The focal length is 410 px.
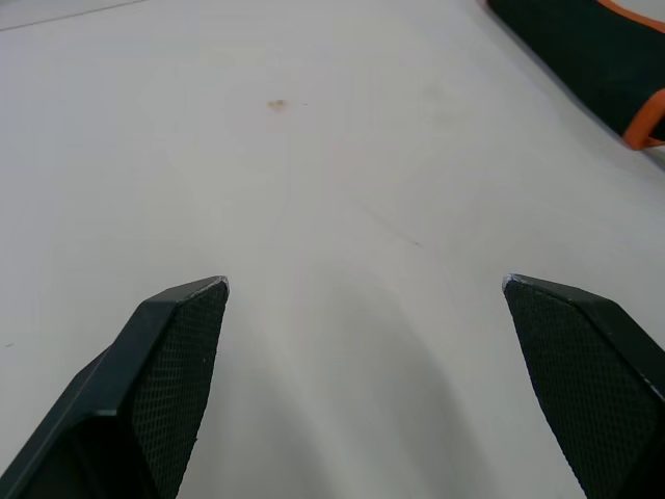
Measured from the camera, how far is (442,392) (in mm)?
130

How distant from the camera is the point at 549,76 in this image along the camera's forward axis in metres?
0.228

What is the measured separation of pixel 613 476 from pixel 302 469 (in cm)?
7.6

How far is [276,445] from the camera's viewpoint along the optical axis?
0.377ft

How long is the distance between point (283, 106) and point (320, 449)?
164mm

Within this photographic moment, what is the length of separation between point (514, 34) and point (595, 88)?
0.221 ft

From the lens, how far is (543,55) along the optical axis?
9.80 inches

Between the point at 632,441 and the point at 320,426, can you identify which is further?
the point at 320,426

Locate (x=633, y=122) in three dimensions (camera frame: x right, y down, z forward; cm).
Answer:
(15.7, -6.6, 20.9)

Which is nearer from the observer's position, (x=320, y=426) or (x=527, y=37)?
(x=320, y=426)

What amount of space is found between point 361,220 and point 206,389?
10.3 centimetres

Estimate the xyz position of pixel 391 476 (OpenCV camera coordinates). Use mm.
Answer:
(17, 66, 116)

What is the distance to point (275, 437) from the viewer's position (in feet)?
0.382

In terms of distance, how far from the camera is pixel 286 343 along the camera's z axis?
135 millimetres

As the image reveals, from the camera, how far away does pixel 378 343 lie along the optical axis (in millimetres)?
141

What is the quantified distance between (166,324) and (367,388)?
80mm

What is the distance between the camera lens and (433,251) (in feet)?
0.536

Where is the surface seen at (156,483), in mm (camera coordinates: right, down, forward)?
(-27, 36, 61)

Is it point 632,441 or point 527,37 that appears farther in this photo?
point 527,37

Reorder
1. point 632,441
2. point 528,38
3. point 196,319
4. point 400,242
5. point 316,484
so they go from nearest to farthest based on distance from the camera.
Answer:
point 632,441 < point 196,319 < point 316,484 < point 400,242 < point 528,38

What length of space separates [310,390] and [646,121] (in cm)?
21.5

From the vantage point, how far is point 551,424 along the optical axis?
0.081 m

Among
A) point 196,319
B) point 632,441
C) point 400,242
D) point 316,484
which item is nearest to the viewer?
point 632,441
